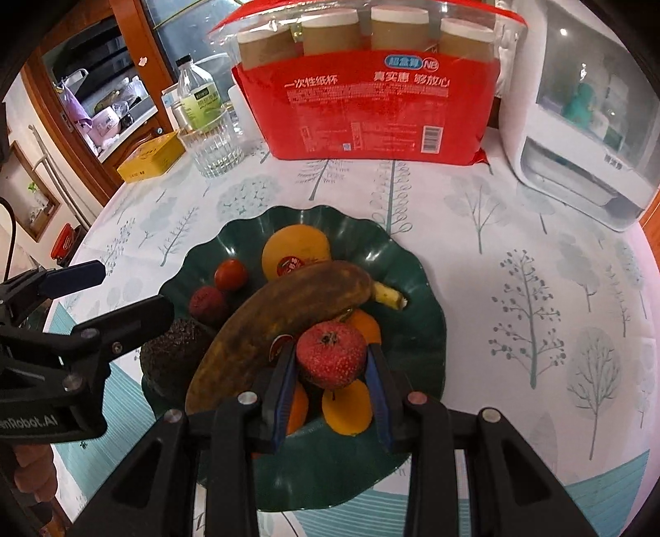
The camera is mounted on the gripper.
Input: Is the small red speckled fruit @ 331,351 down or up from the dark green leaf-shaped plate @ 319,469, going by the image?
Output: up
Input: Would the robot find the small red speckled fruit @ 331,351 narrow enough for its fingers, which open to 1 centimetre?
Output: no
